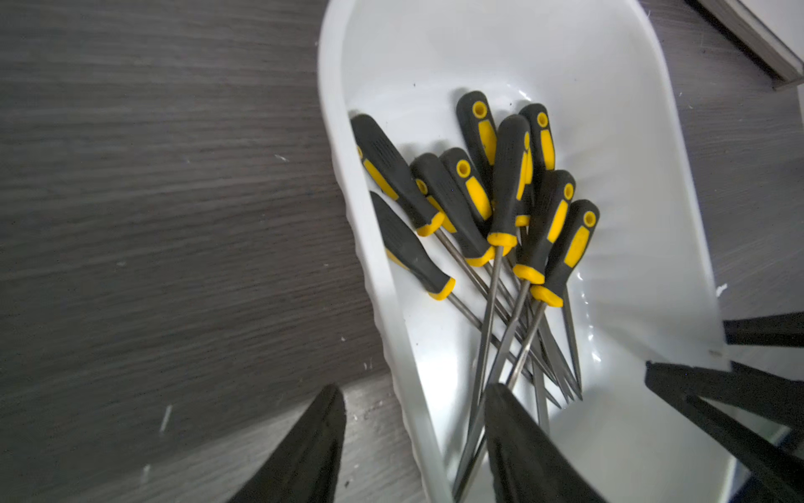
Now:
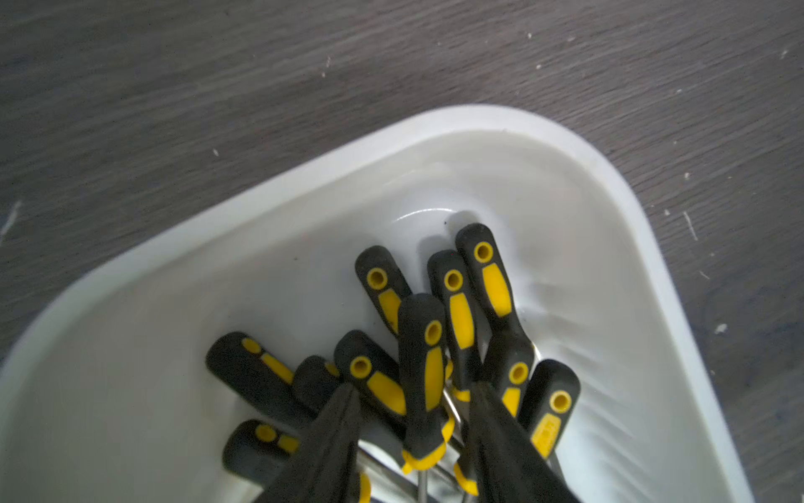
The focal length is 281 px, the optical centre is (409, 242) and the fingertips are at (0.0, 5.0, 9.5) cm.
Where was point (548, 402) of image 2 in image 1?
[582, 218]
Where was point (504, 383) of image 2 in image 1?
[560, 192]
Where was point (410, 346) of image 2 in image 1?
[512, 146]
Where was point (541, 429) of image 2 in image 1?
[577, 236]
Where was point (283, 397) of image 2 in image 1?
[406, 173]
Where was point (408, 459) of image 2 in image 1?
[495, 237]
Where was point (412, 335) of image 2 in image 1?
[515, 139]
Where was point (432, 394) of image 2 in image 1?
[521, 186]
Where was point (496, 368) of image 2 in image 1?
[554, 182]
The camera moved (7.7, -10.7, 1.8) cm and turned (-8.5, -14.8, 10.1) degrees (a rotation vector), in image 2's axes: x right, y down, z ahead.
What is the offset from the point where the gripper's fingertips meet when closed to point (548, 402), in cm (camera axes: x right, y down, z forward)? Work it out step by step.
Match in image 1: (582, 218)
Lens distortion: small
Corrected for the turn = (582, 218) rotated by (8.5, 14.8, -10.1) degrees = (700, 118)
Shift in y = 118 − 402 = -284 px
Pixels from centre = 118 − 242 = -124 px
Depth = (focal length × move down − pixels from centre × move ahead) ÷ shift = (281 × (-10.7) − (-124) × 1.8) ÷ (-284) = (-3006.7 − (-223.2)) ÷ (-284) = -2783.5 ÷ (-284) = 9.8 cm
Right of the camera ≈ 4.9 cm
Down from the camera ≈ 5.3 cm
Offset = (right, down, depth) − fingertips = (4.9, 5.3, 9.8) − (0.0, 5.0, 9.5) = (4.9, 0.3, 0.3) cm
Between the fingers? maybe
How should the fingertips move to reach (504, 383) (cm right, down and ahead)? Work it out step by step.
Match in image 1: (560, 192)
Lens distortion: small
Corrected for the turn = (560, 192) rotated by (8.5, 14.8, -10.1) degrees = (664, 91)
Shift in y = 91 − 383 = -292 px
Pixels from centre = 91 − 242 = -151 px
Depth = (focal length × move down − pixels from centre × move ahead) ÷ shift = (281 × (-10.7) − (-151) × 1.8) ÷ (-292) = (-3006.7 − (-271.8)) ÷ (-292) = -2734.9 ÷ (-292) = 9.4 cm
Right of the camera ≈ 3.2 cm
Down from the camera ≈ 4.4 cm
Offset = (right, down, depth) − fingertips = (3.2, 4.4, 9.4) − (0.0, 5.0, 9.5) = (3.2, -0.6, -0.1) cm
Between the fingers? maybe
